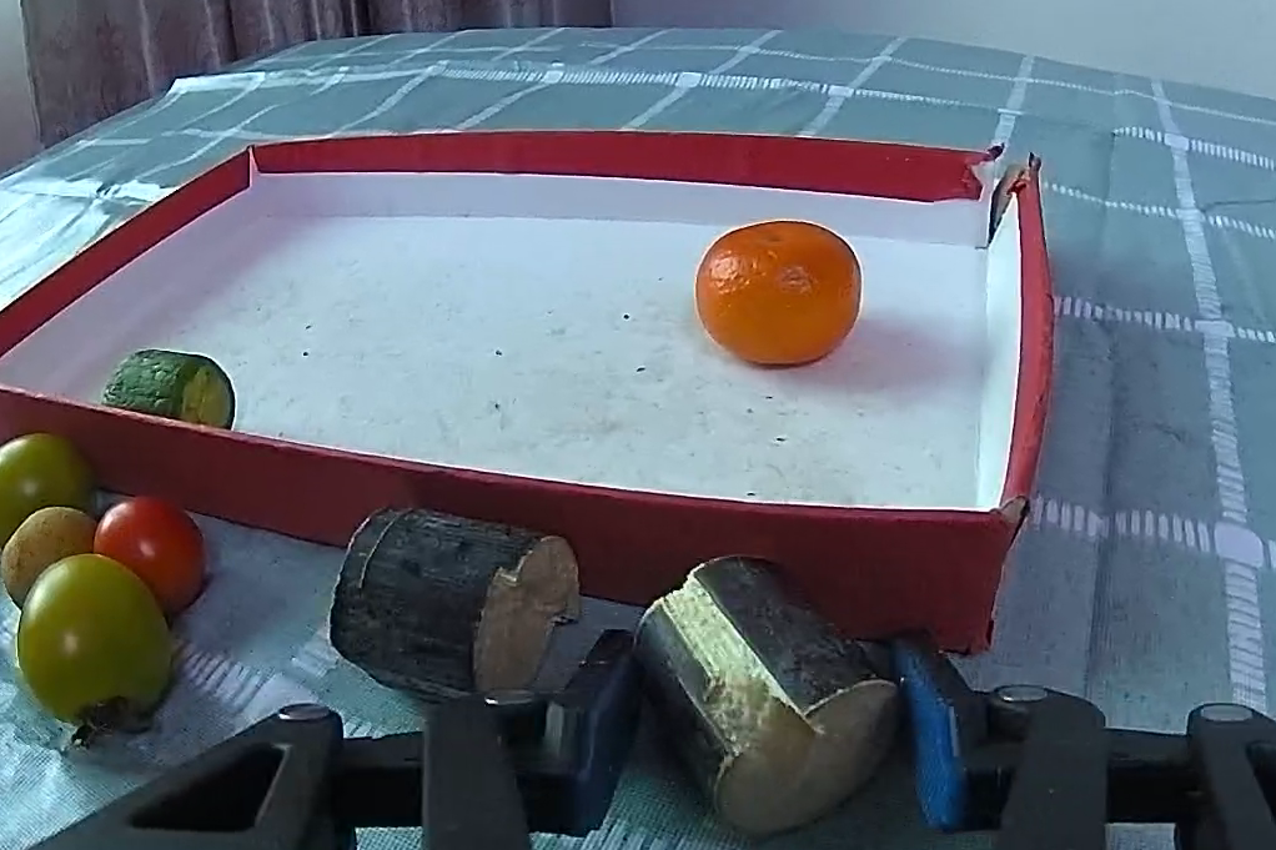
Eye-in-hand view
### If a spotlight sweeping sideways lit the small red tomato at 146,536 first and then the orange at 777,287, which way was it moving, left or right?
Right

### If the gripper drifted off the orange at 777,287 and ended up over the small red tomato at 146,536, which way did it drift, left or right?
Left

